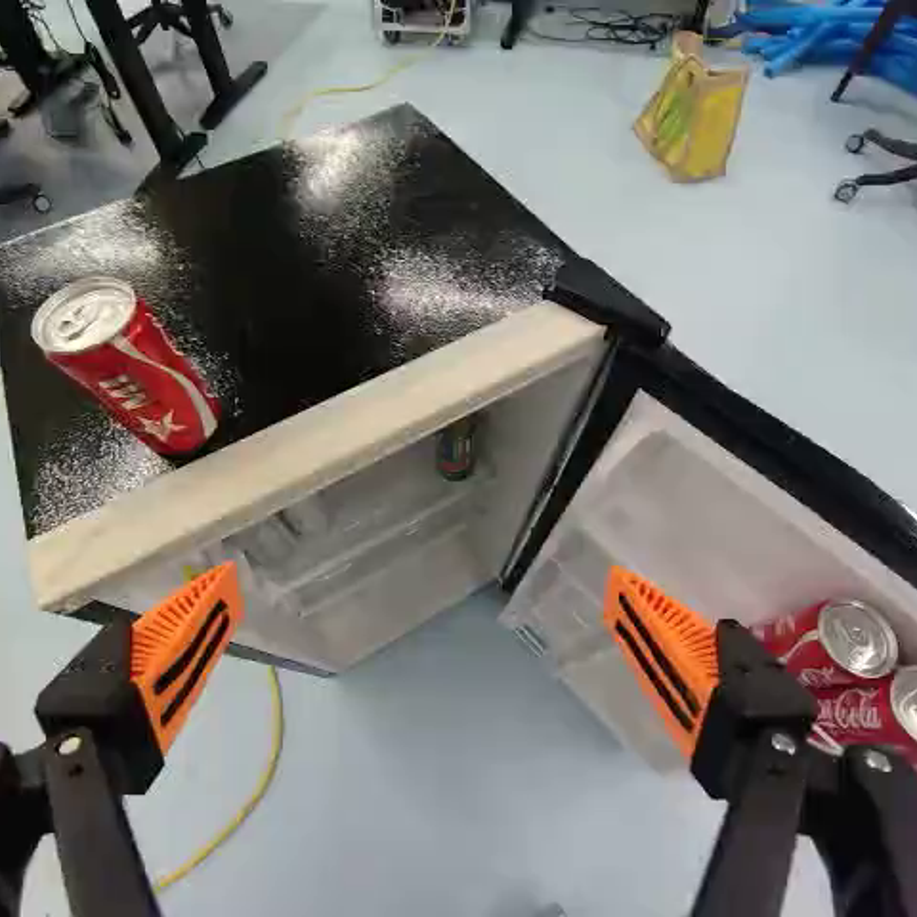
Prompt: Is the single red can near [134, 369] nearer to the camera than the open door, or the other way round?
Response: Pretty sure it's the single red can.

Prompt: Quick one: is the single red can near [134, 369] under 0.03 m wide? (yes/no)
Response: no

Prompt: What depth would a depth sensor at the camera report for the dark can near [455, 449]?
Response: Estimated at 0.656 m.

